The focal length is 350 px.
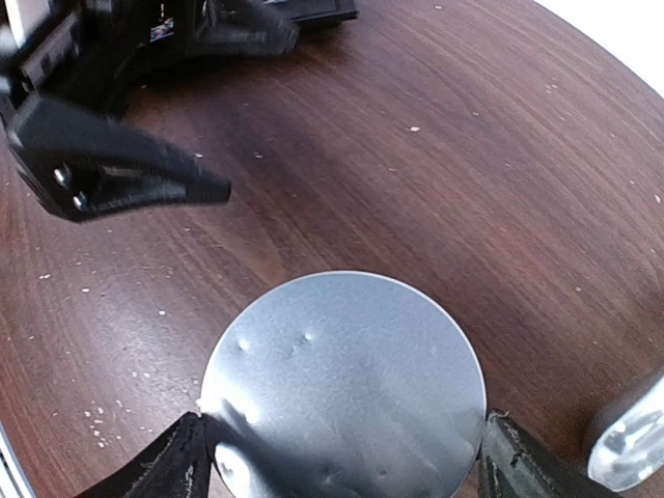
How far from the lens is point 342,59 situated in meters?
0.27

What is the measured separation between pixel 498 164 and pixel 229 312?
205mm

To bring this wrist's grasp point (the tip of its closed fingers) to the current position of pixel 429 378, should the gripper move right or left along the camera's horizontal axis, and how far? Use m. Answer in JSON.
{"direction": "right", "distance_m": 0.024}

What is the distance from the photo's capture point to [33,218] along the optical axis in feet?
0.77

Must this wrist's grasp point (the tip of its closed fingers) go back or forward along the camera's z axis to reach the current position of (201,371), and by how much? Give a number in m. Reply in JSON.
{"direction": "forward", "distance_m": 0.097}

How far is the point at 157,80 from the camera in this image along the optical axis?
0.28m

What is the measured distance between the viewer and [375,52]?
0.27 metres

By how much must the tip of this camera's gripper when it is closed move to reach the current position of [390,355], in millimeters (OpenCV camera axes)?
(13, -24, 3)

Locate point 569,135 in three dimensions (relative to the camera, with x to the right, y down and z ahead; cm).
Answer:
(19.0, -9.1, 23.5)

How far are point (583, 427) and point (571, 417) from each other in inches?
0.53

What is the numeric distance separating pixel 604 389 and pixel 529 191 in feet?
0.48

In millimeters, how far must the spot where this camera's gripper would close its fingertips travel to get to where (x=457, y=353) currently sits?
41

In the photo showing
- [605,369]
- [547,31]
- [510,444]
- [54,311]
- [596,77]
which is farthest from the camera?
[547,31]

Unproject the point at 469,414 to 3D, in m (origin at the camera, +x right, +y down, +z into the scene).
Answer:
(0.038, 0.048, 0.088)

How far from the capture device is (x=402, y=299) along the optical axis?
101 mm

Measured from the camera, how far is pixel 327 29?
0.29 metres

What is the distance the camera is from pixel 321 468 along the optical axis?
84mm

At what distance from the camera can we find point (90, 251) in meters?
0.22

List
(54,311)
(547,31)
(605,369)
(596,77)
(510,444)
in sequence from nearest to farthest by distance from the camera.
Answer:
1. (510,444)
2. (605,369)
3. (54,311)
4. (596,77)
5. (547,31)

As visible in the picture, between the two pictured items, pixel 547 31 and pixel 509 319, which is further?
pixel 547 31

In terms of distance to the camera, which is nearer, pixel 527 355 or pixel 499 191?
pixel 527 355

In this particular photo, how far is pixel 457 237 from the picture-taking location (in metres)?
0.21

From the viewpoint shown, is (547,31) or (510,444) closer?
(510,444)

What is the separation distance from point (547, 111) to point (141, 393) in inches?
14.50

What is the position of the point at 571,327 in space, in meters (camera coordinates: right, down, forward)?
(0.149, 0.051, 0.186)

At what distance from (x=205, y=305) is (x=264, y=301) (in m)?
0.12

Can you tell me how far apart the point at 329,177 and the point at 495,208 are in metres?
0.11
